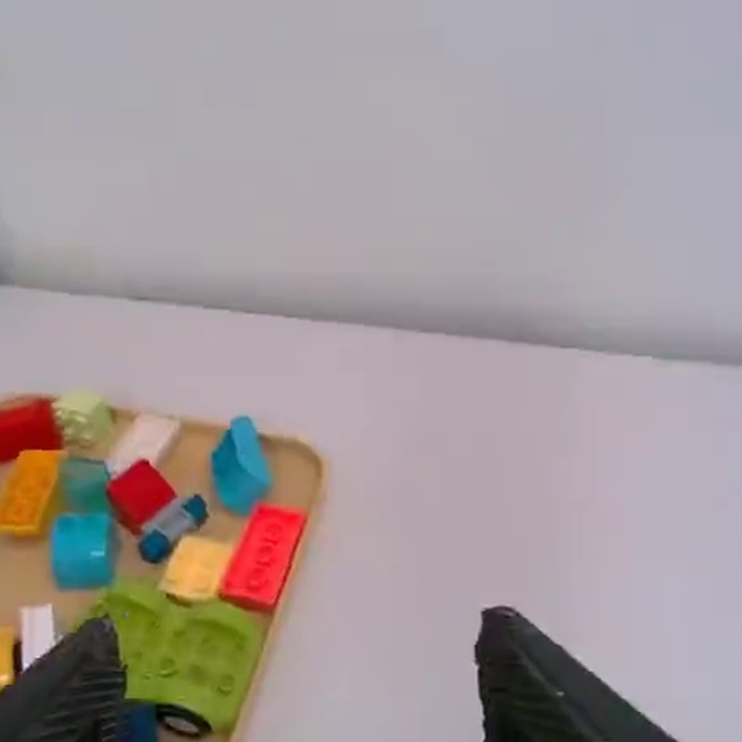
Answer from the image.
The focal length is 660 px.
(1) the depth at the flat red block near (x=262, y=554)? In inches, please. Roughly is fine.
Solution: 15 in.
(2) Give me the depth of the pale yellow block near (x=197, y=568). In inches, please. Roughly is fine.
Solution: 14 in.
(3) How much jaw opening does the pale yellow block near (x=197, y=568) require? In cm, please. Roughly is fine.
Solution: 3 cm.
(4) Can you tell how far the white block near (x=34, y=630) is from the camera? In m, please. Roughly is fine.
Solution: 0.32 m.
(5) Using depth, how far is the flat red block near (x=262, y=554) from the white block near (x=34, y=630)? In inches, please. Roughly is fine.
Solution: 5 in.
